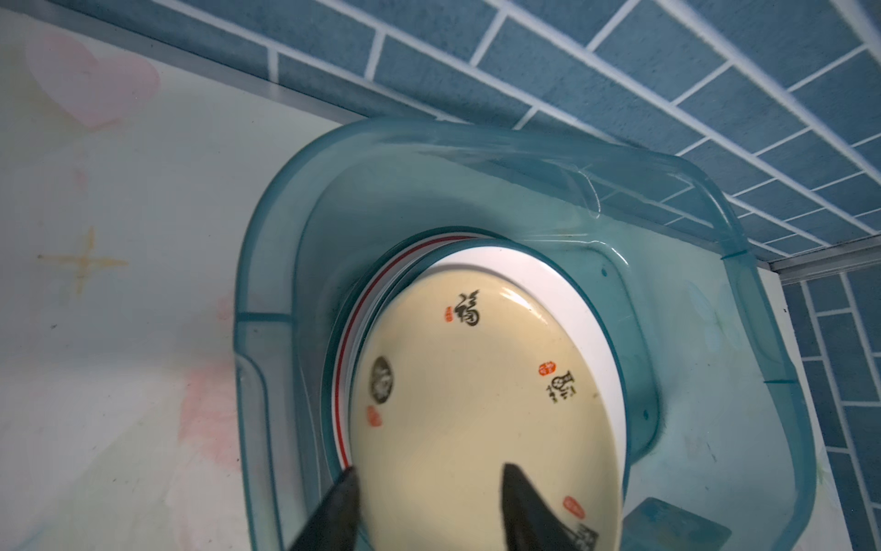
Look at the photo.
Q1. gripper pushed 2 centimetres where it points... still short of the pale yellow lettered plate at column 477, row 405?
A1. Yes

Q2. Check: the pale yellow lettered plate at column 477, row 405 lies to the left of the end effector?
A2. No

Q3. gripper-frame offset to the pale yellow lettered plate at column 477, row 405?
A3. Right by 2.5 centimetres / down by 3.7 centimetres / forward by 6.1 centimetres

